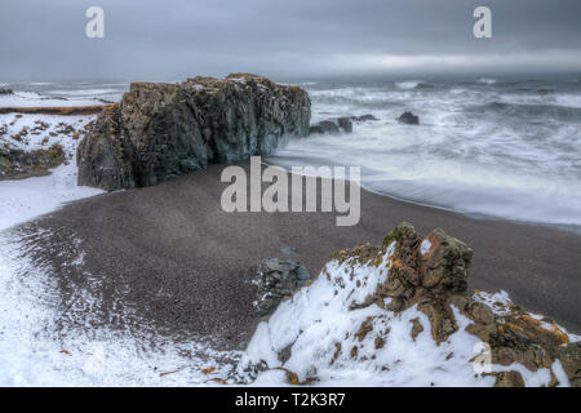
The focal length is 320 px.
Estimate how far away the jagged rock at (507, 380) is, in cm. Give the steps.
Edge pixels: (494, 383), (524, 383)
Actual size ≈ 20.4 cm
Size in the image = 524 - 494 = 30 px
Depth = focal length * actual size / size in the image = 320 * 20.4 / 30 = 217.6 cm
